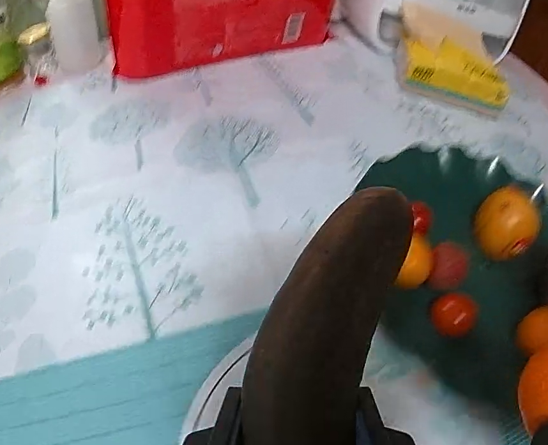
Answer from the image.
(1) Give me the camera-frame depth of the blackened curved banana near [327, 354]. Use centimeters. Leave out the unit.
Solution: 10.3
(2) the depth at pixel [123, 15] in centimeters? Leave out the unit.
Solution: 35.3
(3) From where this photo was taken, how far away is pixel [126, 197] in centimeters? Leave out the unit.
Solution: 31.1
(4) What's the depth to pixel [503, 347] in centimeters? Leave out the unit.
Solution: 23.5
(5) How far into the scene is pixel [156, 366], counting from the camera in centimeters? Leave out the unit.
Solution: 22.3
